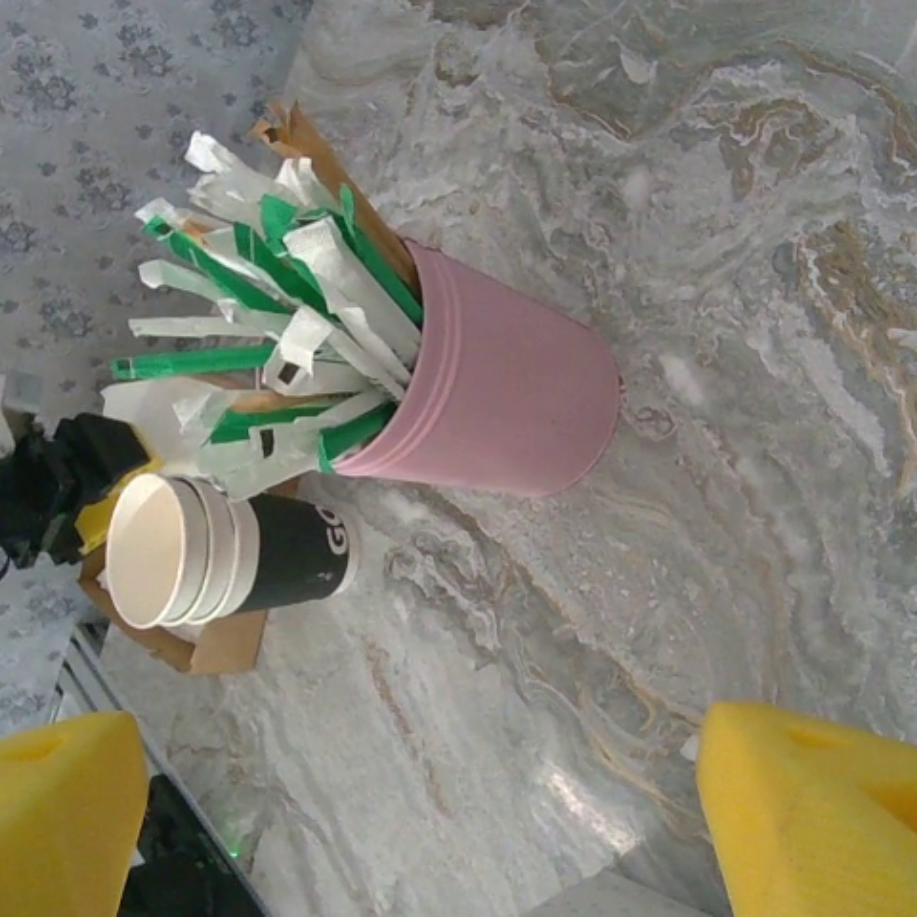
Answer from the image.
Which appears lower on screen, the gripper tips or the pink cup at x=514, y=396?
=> The gripper tips.
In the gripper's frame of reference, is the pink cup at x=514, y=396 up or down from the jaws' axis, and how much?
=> 4.2 centimetres down.
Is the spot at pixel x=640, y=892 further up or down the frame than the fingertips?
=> Down.
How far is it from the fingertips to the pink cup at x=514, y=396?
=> Around 24.4 centimetres.
